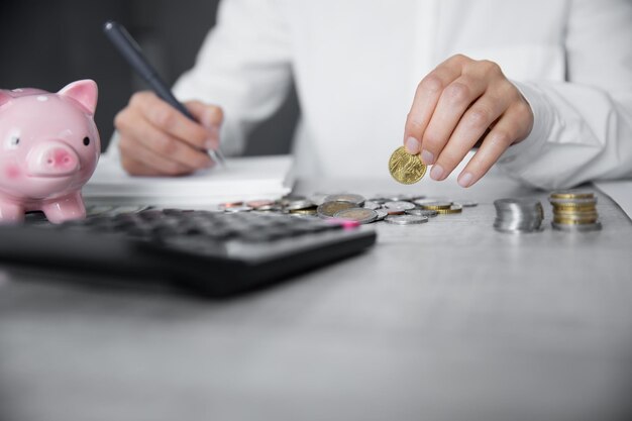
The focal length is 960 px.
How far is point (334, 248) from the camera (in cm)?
44.9
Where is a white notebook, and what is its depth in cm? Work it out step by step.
Location: (192, 186)
Opposite edges: (83, 190), (291, 180)
Apparent size = sqrt((291 - 83)**2 + (190 - 180)**2) = 208 px
Real size ~ 14.3 cm
Depth = focal length * real size / apparent size = 960 * 14.3 / 208 = 66.0 cm
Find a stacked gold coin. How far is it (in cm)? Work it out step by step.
Location: (574, 211)
Opposite edges: (548, 200), (601, 224)
Apparent size = sqrt((601 - 548)**2 + (224 - 200)**2) = 58 px
Real size ~ 3.1 cm
Depth = focal length * real size / apparent size = 960 * 3.1 / 58 = 51.3 cm
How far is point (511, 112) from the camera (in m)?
0.589
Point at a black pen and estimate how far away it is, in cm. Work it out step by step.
Location: (148, 72)
Opposite edges: (106, 22), (225, 165)
Apparent size = sqrt((225 - 106)**2 + (165 - 22)**2) = 186 px
Real size ~ 13.2 cm
Depth = focal length * real size / apparent size = 960 * 13.2 / 186 = 68.1 cm
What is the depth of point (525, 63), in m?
0.869
